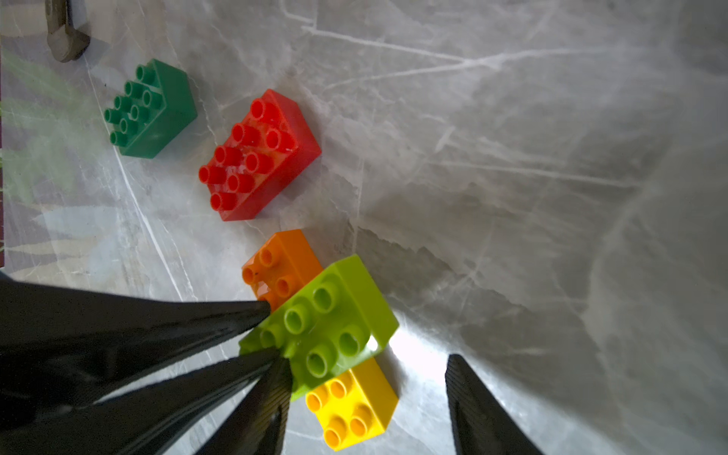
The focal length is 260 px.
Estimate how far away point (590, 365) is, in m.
0.092
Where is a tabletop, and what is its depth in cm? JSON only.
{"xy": [512, 197], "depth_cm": 9.8}
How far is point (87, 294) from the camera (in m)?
0.075
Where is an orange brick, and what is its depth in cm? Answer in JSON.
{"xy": [284, 256], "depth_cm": 12.4}
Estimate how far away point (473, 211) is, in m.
0.104
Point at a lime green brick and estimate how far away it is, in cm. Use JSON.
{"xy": [334, 316], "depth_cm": 9.1}
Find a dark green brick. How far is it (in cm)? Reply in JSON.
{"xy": [151, 106], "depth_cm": 15.6}
